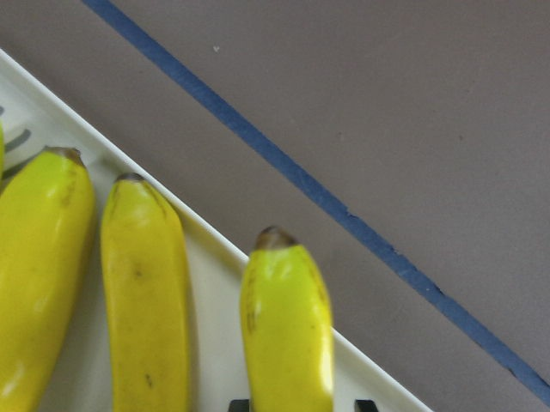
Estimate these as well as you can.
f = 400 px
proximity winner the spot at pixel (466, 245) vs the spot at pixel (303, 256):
spot at pixel (303, 256)
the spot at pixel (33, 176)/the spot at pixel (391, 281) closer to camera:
spot at pixel (33, 176)
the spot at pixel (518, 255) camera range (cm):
22.0
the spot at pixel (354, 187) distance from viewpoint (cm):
21.0
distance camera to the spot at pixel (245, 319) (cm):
14.5
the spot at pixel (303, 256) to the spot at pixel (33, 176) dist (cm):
11.1
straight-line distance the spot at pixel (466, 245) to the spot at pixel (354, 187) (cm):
6.9
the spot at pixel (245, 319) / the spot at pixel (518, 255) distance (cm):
16.4
